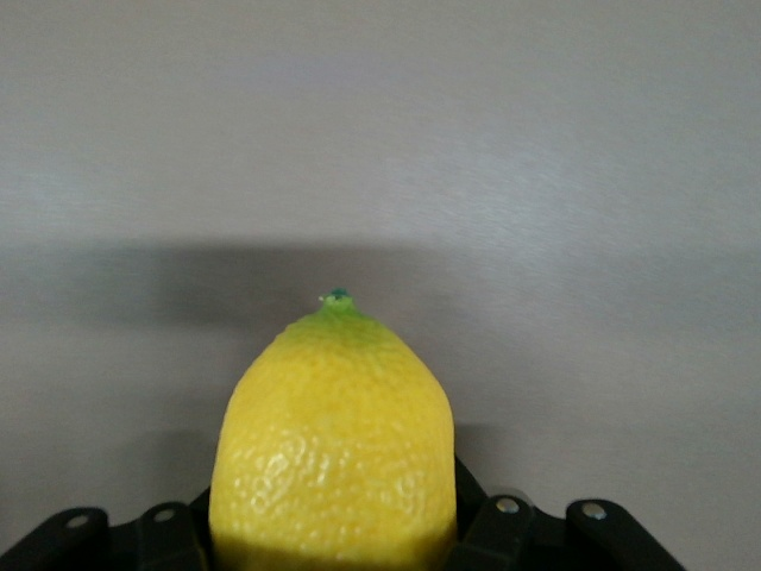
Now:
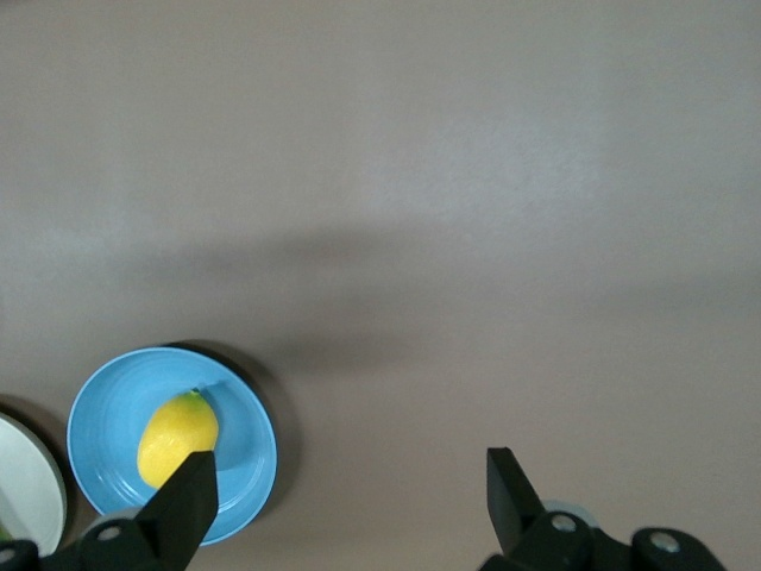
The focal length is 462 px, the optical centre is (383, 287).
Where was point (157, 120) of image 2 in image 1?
out of view
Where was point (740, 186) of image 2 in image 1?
out of view
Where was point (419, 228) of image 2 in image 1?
[328, 74]
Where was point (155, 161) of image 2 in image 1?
out of view
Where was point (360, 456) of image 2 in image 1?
out of view
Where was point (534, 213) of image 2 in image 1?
[614, 79]
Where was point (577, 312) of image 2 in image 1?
[681, 338]
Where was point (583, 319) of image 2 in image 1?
[692, 357]
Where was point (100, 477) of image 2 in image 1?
out of view
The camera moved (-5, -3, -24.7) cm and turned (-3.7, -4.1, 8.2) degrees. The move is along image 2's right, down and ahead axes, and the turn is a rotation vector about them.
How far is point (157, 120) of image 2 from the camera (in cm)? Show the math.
Same point in image 1: out of view, so can't triangulate
Depth by eye ≈ 40.1 cm
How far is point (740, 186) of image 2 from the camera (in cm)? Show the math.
Same point in image 1: out of view, so can't triangulate
Depth by eye ≈ 38.0 cm
